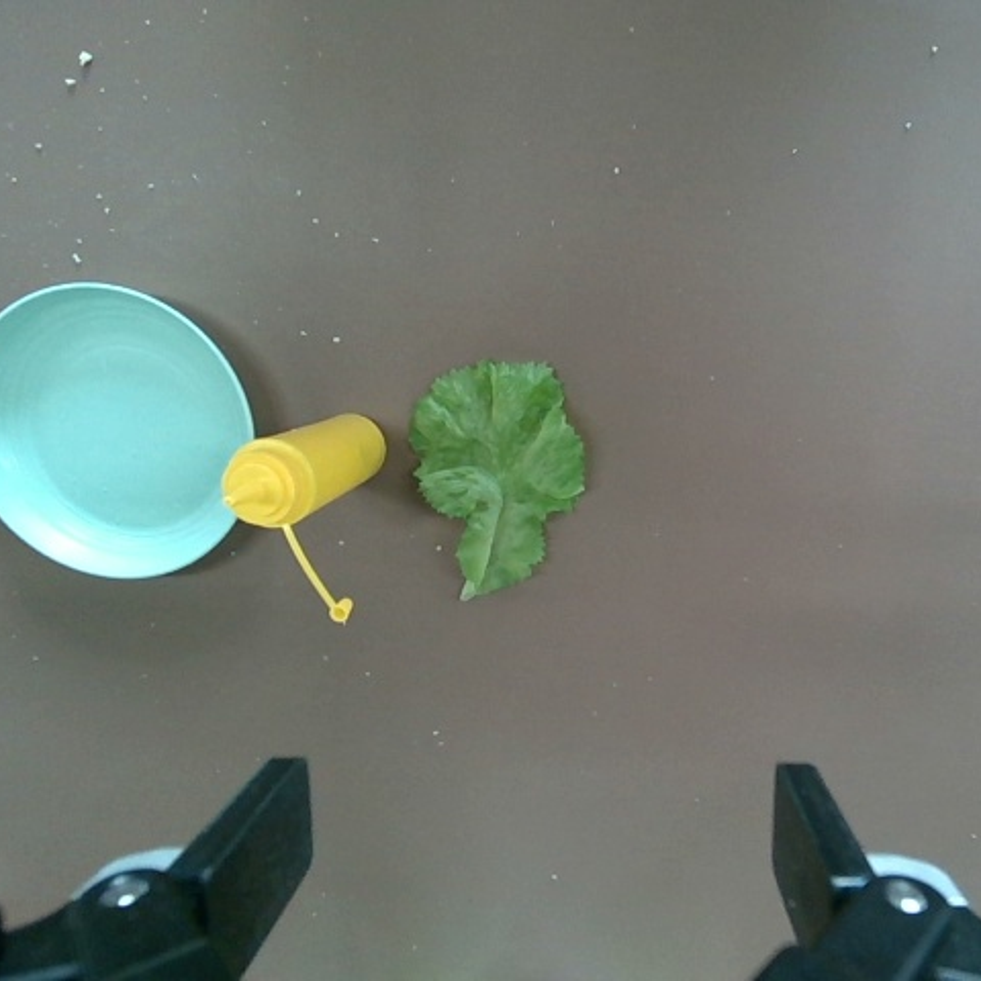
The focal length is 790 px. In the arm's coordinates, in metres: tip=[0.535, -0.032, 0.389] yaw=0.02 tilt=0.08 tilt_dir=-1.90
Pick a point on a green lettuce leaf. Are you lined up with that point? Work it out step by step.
Green lettuce leaf: at (495, 440)
Spot straight below the gripper: (595, 473)
Offset right in the picture ≈ -0.066 m
Offset up in the picture ≈ 0.026 m
Picture right, in the arm's axes = (cos(yaw), sin(yaw)) = (cos(0.02), sin(0.02)) = (1.000, 0.020)
Picture up, in the arm's axes = (-sin(yaw), cos(yaw)) = (-0.020, 1.000)
Move = offset right * picture right + offset up * picture up = -0.066 * (1.000, 0.020) + 0.026 * (-0.020, 1.000) = (-0.067, 0.025) m
New position = tip + move = (0.535, -0.032) + (-0.067, 0.025) = (0.468, -0.007) m
Length of the move = sqrt((-0.067)^2 + 0.025^2) = 0.072 m
Lined up (within 0.02 m)? 0.072 >= 0.02, so no
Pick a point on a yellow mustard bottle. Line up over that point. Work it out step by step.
Yellow mustard bottle: at (281, 479)
Spot straight below the gripper: (595, 473)
Offset right in the picture ≈ -0.156 m
Offset up in the picture ≈ 0.024 m
Picture right, in the arm's axes = (cos(yaw), sin(yaw)) = (cos(0.02), sin(0.02)) = (1.000, 0.020)
Picture up, in the arm's axes = (-sin(yaw), cos(yaw)) = (-0.020, 1.000)
Move = offset right * picture right + offset up * picture up = -0.156 * (1.000, 0.020) + 0.024 * (-0.020, 1.000) = (-0.156, 0.021) m
New position = tip + move = (0.535, -0.032) + (-0.156, 0.021) = (0.379, -0.011) m
Length of the move = sqrt((-0.156)^2 + 0.021^2) = 0.157 m
Lined up to begin with (within 0.02 m)? 0.157 >= 0.02, so no
